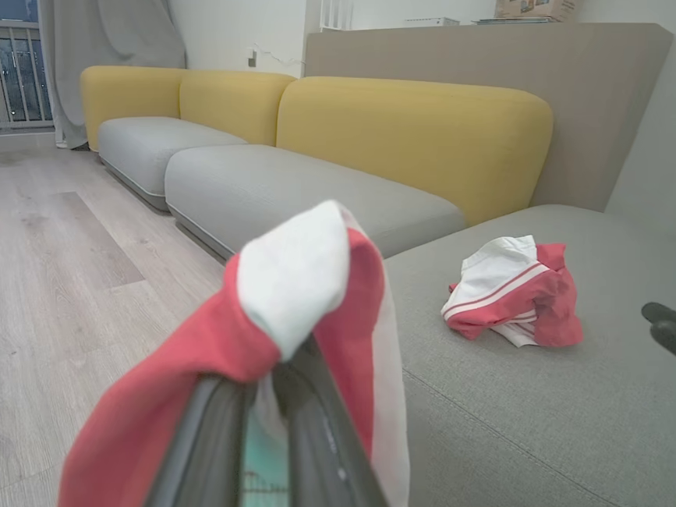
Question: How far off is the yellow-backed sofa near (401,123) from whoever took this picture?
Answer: 1.392m

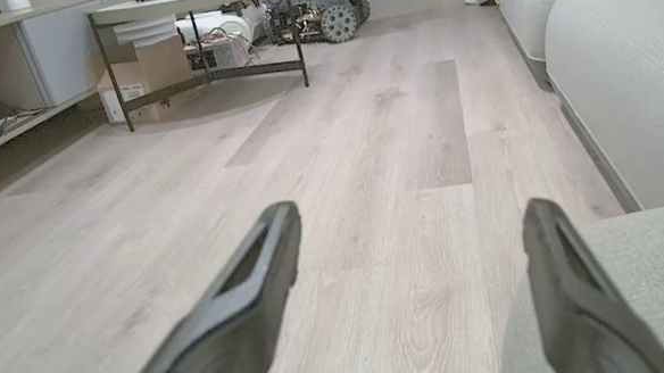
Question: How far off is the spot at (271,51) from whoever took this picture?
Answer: 3.122m

